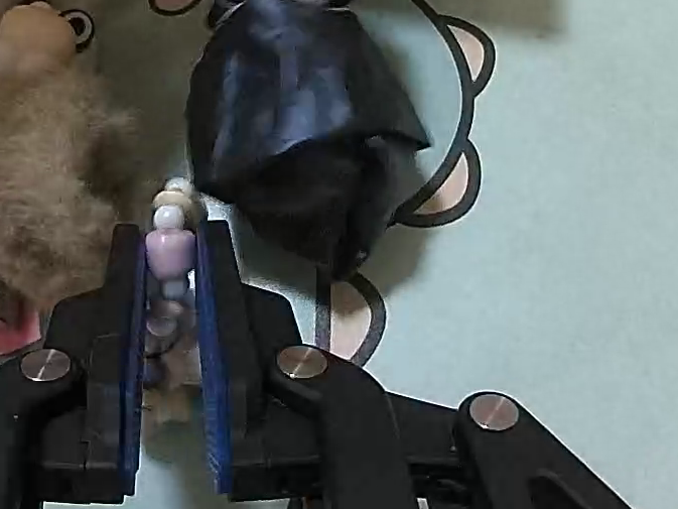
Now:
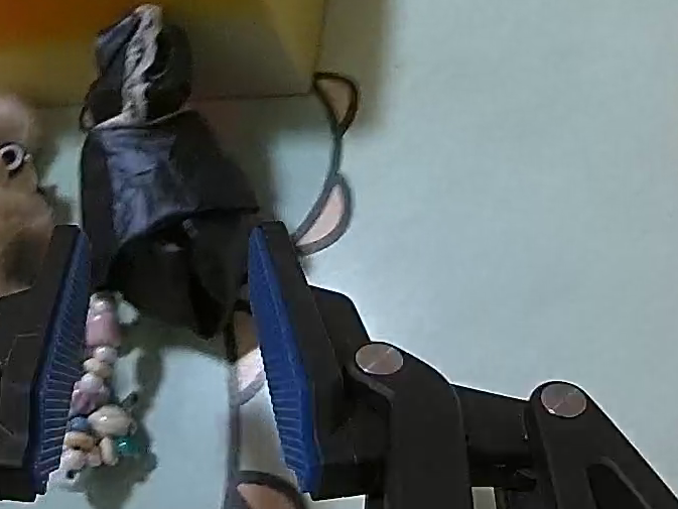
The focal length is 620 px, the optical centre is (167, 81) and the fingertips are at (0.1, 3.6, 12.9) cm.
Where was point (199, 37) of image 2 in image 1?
out of view
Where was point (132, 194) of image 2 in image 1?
[302, 91]
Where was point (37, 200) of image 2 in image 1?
[102, 83]
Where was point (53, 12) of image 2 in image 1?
out of view
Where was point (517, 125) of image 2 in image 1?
[655, 139]
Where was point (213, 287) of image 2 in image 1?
[367, 224]
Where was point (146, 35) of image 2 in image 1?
out of view
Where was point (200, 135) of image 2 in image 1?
[367, 43]
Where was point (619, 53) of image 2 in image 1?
out of view
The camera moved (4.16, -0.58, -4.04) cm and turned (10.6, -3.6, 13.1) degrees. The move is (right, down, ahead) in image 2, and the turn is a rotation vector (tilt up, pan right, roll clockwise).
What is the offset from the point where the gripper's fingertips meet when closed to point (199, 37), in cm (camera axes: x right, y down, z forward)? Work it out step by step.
Match in image 1: out of view, so can't triangulate
Depth by eye ≈ 19.6 cm
Right of the camera = (x - centre x) * depth / focal length = (199 - 167) * 19.6 / 620 = 1.0 cm
Down from the camera = (y - centre y) * depth / focal length = (37 - 81) * 19.6 / 620 = -1.4 cm
From the fingertips = (right, down, depth) - fingertips = (1.0, -1.4, 19.6) - (0.1, 3.6, 12.9) = (0.9, -5.0, 6.7) cm
Is that point where the fingertips would close? no
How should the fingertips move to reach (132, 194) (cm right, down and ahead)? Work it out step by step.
Match in image 1: (302, 91)
Lens distortion: small
Corrected for the turn = (302, 91) rotated by (-10.6, 3.6, -13.1) degrees = (358, 171)
Shift in x = 358 - 132 = 226 px
Pixels from centre = 358 - 167 = 191 px
Depth = (focal length * move right - pixels from centre * move ahead) / shift = (620 * 4.16 - 191 * (-4.04)) / 226 = (2579.2 - (-771.64)) / 226 = 3350.84 / 226 = 14.8 cm
Right of the camera = (x - centre x) * depth / focal length = (132 - 167) * 14.8 / 620 = -0.8 cm
Down from the camera = (y - centre y) * depth / focal length = (194 - 81) * 14.8 / 620 = 2.7 cm
From the fingertips = (right, down, depth) - fingertips = (-0.8, 2.7, 14.8) - (0.1, 3.6, 12.9) = (-0.9, -0.9, 1.9) cm
Is that point where the fingertips would close? no
